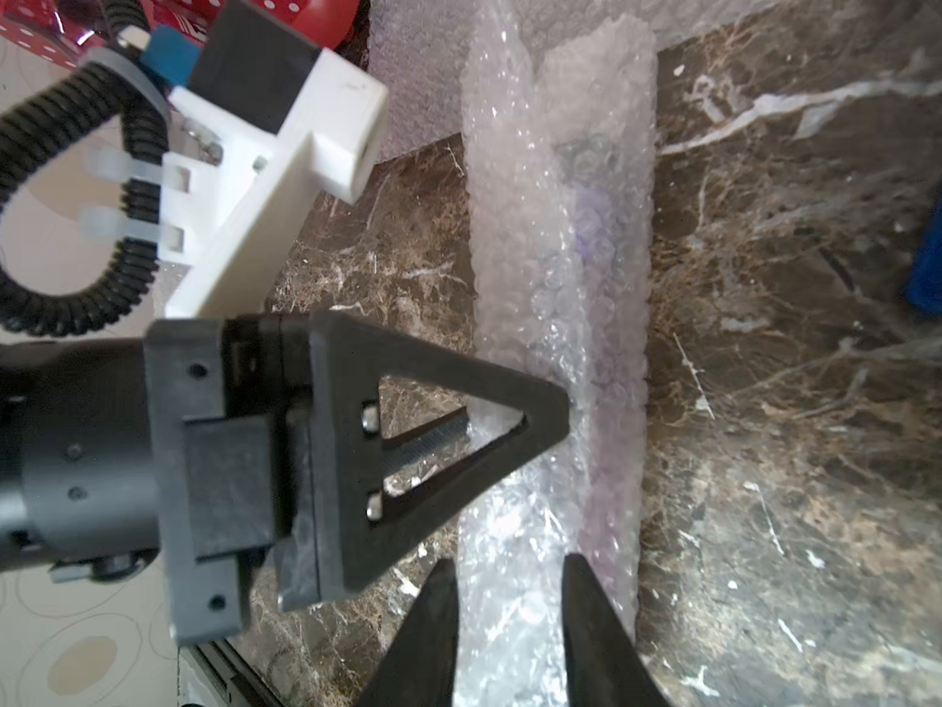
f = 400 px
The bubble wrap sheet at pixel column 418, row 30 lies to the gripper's left.
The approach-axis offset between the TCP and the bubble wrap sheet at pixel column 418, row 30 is 0.257 metres.
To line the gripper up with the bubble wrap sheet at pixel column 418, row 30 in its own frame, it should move 0.062 metres left and 0.147 metres up.
